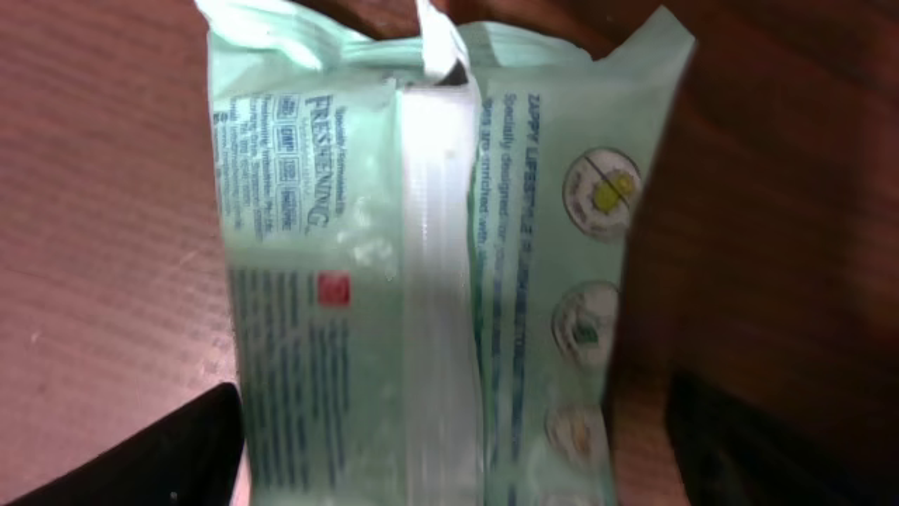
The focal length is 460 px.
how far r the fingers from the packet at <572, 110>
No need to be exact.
The packet at <572, 110> sits 6 centimetres from the gripper's fingertips.
